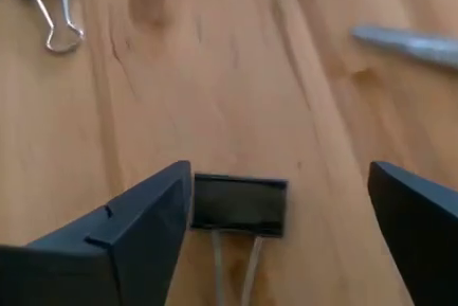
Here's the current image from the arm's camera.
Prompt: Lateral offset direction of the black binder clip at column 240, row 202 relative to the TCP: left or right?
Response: left

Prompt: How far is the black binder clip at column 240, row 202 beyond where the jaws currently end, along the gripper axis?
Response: about 0.9 centimeters

